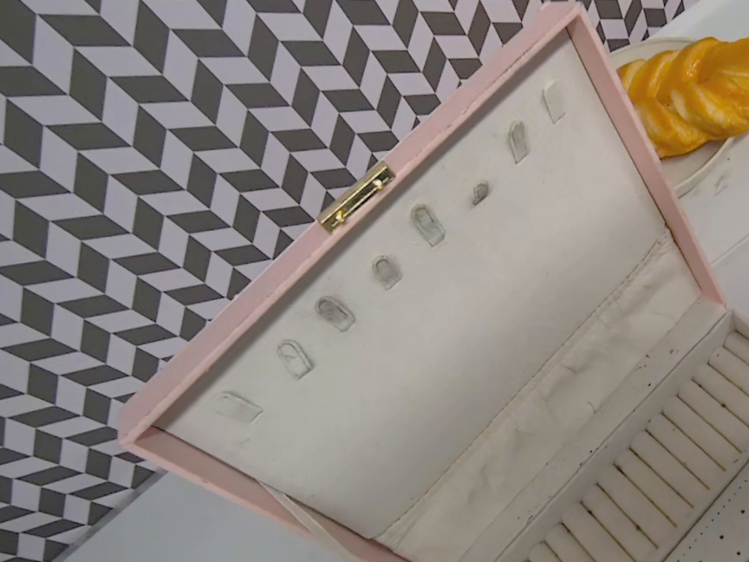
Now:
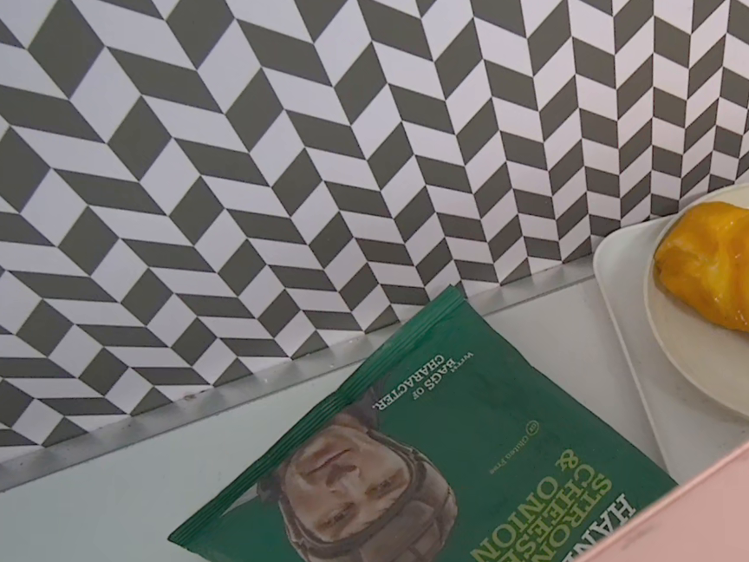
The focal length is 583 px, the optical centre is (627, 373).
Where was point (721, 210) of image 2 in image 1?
hidden
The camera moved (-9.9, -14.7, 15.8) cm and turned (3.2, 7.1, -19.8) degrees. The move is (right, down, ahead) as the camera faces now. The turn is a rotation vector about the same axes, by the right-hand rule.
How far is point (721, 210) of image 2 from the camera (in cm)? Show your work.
Same point in image 1: hidden, so can't triangulate
Depth ≈ 39.9 cm
